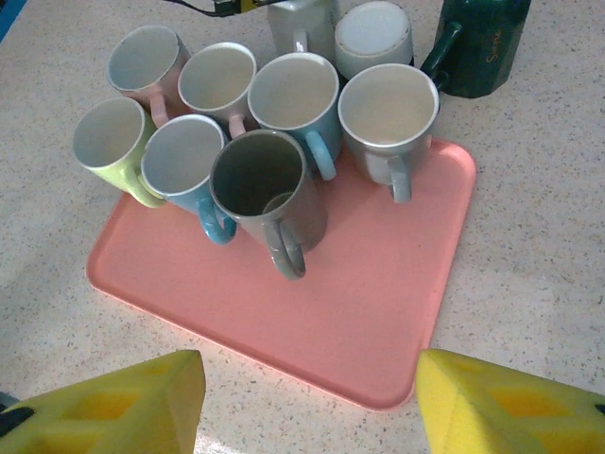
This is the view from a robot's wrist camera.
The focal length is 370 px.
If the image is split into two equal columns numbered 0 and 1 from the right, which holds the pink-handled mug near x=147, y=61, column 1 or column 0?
column 1
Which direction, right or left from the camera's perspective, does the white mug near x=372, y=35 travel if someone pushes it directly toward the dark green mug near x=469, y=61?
right
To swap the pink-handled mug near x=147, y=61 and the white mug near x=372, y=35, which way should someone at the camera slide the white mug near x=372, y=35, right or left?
left
